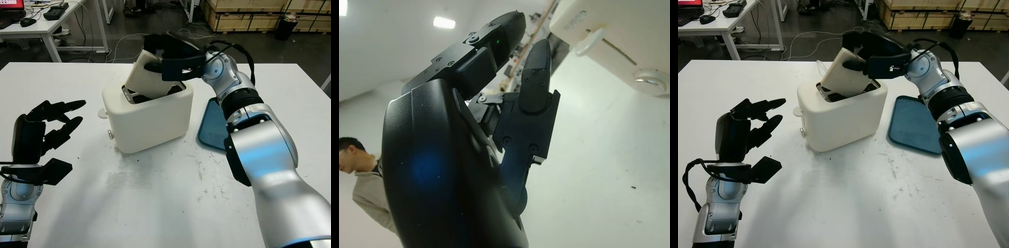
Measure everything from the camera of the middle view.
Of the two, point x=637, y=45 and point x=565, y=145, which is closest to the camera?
point x=637, y=45

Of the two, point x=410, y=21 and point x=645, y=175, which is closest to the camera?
point x=645, y=175

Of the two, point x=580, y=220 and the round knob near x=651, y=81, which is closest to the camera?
the round knob near x=651, y=81

